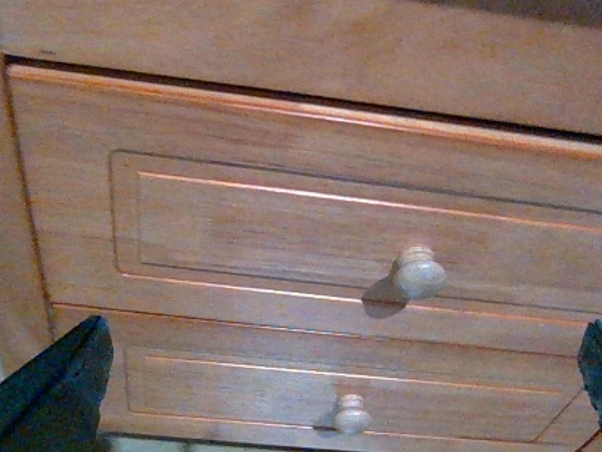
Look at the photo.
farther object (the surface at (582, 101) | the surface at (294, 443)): The surface at (294, 443).
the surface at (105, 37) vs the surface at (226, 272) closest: The surface at (105, 37).
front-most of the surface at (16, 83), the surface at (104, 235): The surface at (16, 83).
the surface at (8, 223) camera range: 27.4 cm.
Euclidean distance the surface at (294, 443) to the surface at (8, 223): 26.2 cm.
